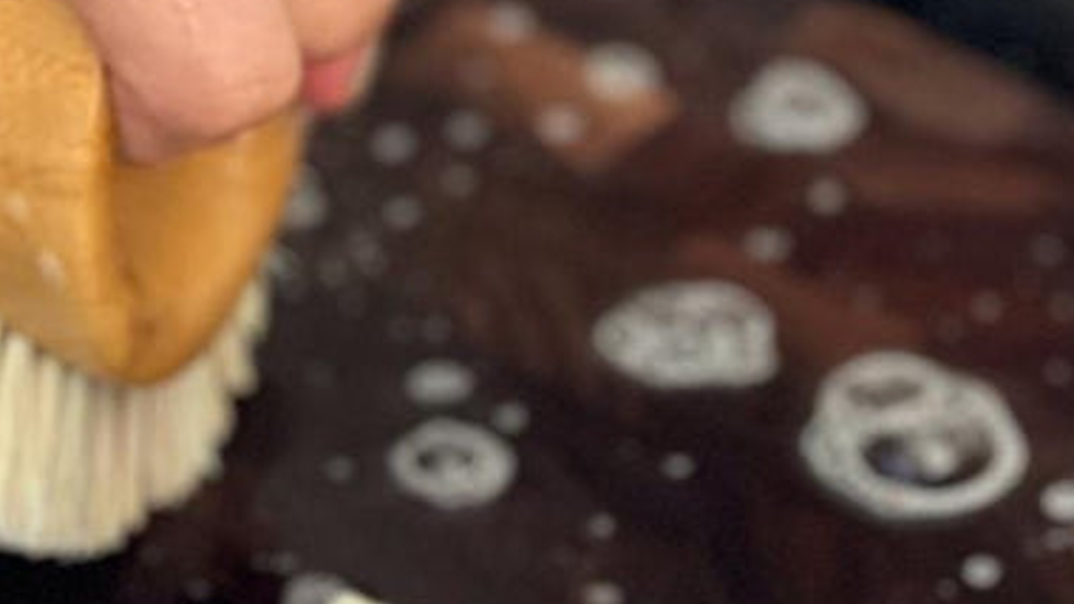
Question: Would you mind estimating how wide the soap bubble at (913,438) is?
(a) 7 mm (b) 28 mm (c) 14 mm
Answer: b

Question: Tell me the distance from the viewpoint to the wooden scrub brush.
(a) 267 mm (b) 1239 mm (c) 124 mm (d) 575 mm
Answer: d

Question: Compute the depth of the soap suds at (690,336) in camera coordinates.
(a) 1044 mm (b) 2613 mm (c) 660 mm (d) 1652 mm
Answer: c

